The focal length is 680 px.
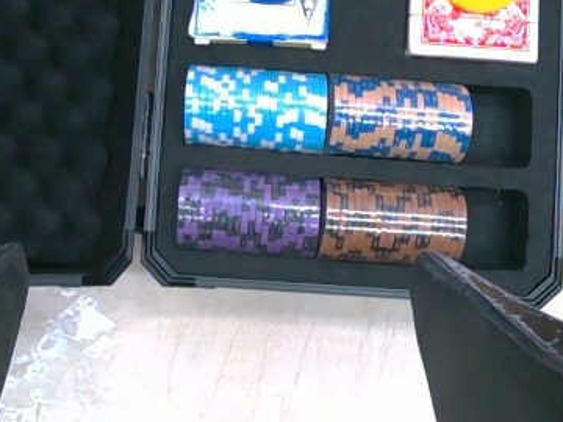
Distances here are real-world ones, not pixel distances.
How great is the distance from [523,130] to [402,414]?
171mm

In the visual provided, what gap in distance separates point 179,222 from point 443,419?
0.675 ft

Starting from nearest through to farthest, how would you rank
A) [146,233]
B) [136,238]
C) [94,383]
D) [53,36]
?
1. [53,36]
2. [146,233]
3. [136,238]
4. [94,383]

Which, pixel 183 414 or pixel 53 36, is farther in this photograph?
pixel 183 414

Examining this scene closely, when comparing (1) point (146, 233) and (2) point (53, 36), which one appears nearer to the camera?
(2) point (53, 36)

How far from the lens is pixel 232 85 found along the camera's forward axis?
31.7cm

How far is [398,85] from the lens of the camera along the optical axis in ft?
1.07

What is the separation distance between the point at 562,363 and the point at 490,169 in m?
0.27

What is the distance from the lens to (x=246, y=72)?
0.32 metres

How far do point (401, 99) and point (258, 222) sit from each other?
0.295 feet

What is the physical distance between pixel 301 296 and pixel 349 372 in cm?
5.1

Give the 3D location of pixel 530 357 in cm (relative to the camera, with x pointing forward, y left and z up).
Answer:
(9.0, -3.2, -1.9)

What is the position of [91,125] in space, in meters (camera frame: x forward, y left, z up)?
(0.325, 0.093, 0.042)

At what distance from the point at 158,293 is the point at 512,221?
194 mm

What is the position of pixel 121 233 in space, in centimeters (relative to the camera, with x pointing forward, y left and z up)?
(32.3, 7.7, -1.0)

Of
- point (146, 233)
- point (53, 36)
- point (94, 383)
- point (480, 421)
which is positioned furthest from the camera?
point (94, 383)

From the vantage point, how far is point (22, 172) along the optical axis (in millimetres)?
301

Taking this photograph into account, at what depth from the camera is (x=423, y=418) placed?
1.294ft

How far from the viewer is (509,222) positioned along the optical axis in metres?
0.35

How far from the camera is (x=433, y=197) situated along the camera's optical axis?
0.33 metres

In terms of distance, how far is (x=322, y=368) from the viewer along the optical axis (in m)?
0.39

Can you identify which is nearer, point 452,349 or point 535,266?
point 452,349

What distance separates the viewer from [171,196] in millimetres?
326
